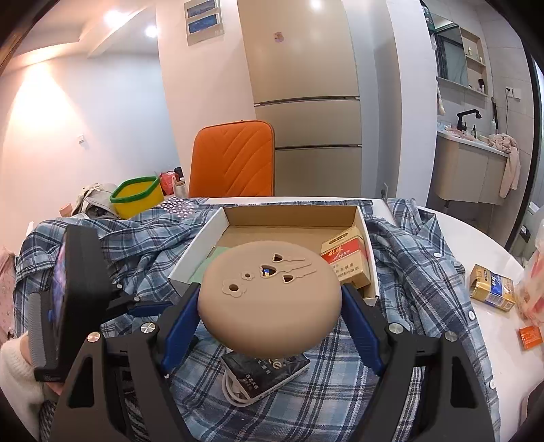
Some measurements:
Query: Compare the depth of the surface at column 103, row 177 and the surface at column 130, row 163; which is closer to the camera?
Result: the surface at column 103, row 177
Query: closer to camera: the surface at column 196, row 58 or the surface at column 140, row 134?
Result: the surface at column 196, row 58
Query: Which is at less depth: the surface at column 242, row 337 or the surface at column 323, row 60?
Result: the surface at column 242, row 337
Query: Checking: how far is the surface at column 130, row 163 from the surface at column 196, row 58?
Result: 185 cm
